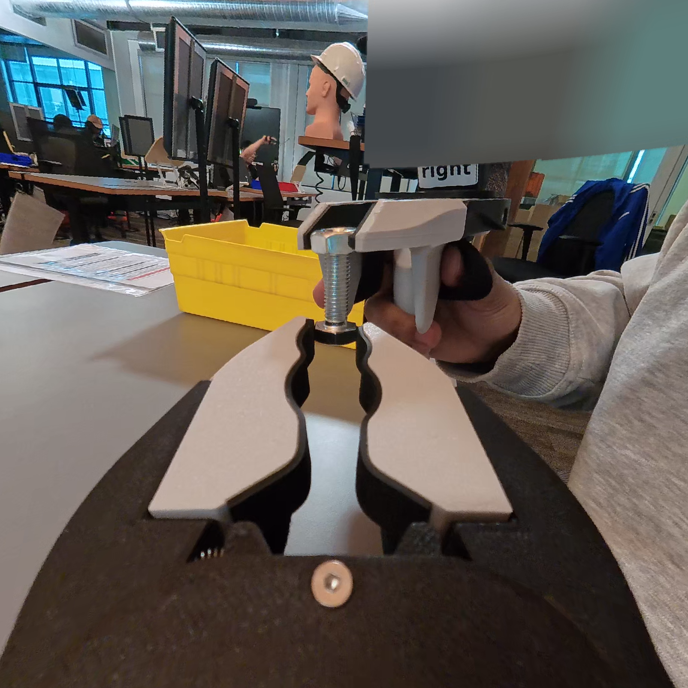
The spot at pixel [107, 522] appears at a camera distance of 6cm.
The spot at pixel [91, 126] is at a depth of 319cm.
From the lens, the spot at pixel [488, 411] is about 9cm away.
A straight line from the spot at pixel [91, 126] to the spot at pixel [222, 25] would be 296cm long.
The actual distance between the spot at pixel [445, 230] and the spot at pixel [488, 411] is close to 8cm.
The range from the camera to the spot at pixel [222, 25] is 481cm.
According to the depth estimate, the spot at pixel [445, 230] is 14cm from the camera.
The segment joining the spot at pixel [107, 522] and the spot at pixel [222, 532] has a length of 2cm.
